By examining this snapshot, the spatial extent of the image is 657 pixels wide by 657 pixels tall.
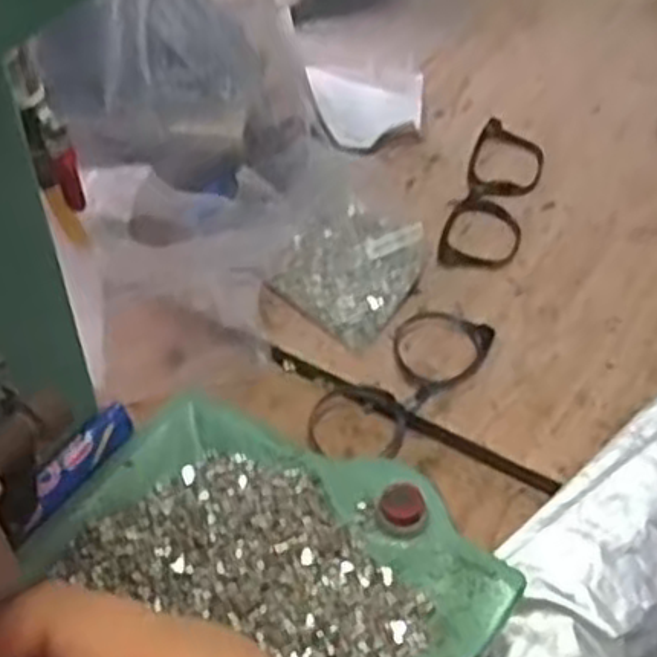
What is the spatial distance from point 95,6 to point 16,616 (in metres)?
0.37

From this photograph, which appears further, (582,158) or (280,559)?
(582,158)

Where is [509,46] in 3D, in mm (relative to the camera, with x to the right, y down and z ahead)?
(174, -266, 1014)

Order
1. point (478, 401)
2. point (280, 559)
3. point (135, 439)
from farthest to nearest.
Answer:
point (478, 401) → point (135, 439) → point (280, 559)

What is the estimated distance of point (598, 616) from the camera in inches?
19.96

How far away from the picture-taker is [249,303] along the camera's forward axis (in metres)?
0.61

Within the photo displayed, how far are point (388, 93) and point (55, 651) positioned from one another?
74.5 cm

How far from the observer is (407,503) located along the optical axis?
45.5 cm

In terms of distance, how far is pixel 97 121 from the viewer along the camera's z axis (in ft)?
1.84

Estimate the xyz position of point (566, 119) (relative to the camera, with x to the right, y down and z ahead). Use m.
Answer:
(0.212, -0.183, 0.935)

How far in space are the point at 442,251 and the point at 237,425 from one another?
278 millimetres

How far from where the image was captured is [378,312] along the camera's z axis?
2.159 ft

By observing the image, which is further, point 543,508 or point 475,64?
point 475,64

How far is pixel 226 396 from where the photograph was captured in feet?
2.09

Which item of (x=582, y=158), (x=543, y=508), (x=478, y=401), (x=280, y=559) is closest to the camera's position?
(x=280, y=559)

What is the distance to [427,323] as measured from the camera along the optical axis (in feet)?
2.22

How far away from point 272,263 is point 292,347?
0.06 meters

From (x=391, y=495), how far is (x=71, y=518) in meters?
0.15

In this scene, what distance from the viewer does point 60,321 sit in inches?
17.23

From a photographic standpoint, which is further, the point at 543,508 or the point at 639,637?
the point at 543,508

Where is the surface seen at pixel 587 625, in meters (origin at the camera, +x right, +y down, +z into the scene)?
(0.134, 0.153, 0.505)

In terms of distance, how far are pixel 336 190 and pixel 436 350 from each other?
4.76 inches

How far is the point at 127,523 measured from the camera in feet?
1.52
